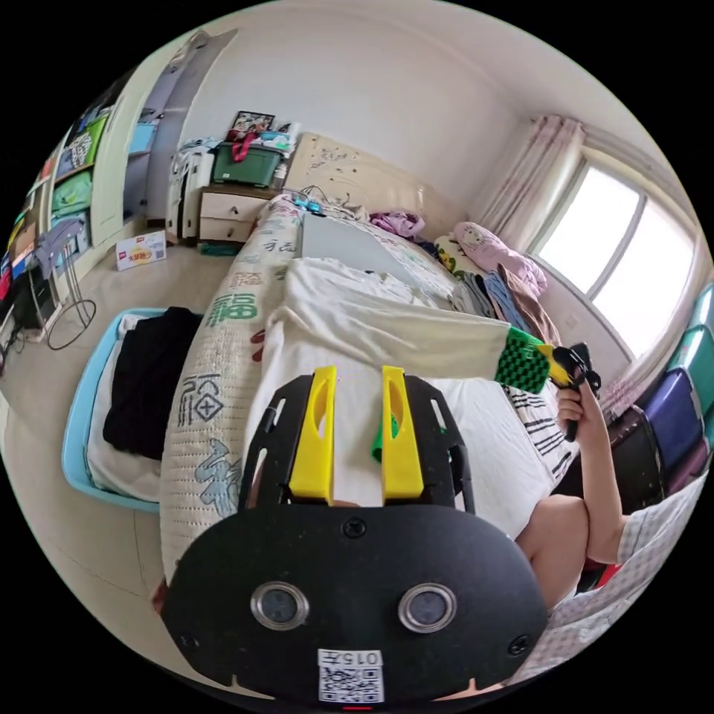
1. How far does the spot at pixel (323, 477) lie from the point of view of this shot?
2.5 in
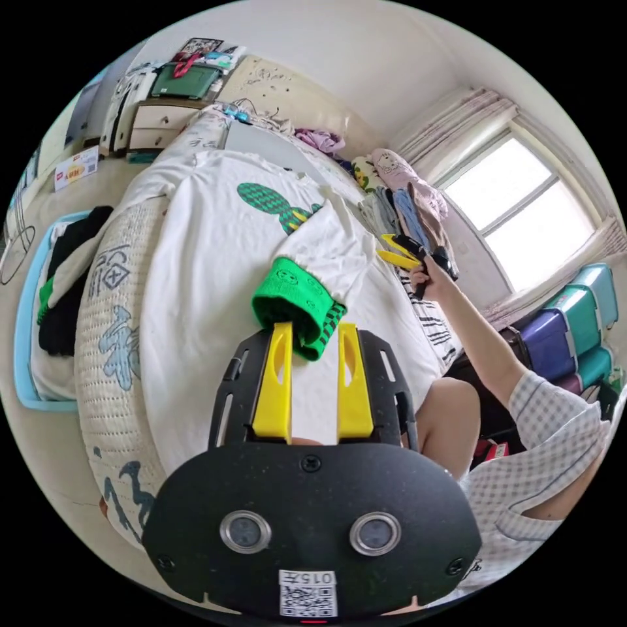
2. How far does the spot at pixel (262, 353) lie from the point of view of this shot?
3.7 in
